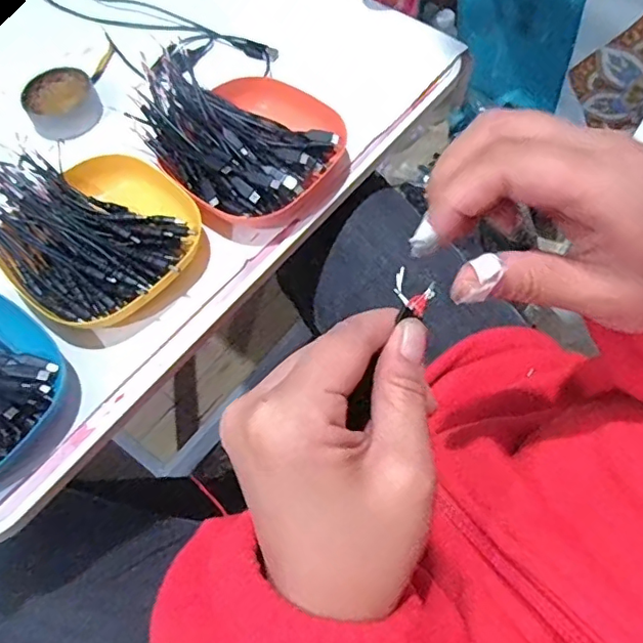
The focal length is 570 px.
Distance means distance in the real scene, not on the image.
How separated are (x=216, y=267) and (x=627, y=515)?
319mm

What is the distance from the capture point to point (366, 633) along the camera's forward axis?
183mm

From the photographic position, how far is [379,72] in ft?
1.967

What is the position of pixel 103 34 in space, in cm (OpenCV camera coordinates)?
(-22.0, -29.1, 57.8)

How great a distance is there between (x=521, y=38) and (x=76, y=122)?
613mm

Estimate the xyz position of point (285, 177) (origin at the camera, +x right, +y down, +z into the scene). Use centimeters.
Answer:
(-2.9, -11.3, 45.0)

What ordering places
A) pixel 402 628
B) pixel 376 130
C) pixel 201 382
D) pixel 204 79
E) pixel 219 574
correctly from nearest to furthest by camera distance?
1. pixel 402 628
2. pixel 219 574
3. pixel 204 79
4. pixel 376 130
5. pixel 201 382

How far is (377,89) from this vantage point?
60.8cm

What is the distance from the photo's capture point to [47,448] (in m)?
0.379

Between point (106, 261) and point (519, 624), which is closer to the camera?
point (519, 624)

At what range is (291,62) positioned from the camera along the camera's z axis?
63.8 centimetres

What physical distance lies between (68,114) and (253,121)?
6.89 inches

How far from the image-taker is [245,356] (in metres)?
0.962

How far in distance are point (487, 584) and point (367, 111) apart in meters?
0.507

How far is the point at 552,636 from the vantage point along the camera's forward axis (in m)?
0.207

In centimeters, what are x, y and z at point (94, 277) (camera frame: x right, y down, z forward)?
(-16.6, -3.2, 41.8)

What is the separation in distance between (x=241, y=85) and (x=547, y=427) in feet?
1.242

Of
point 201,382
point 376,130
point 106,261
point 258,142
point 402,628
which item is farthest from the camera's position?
point 201,382

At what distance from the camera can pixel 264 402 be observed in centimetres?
18.0

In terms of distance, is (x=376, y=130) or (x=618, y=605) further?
(x=376, y=130)

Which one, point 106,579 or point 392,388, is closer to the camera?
point 392,388

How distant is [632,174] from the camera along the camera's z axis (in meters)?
0.196

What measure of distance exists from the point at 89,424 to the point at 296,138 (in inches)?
10.64
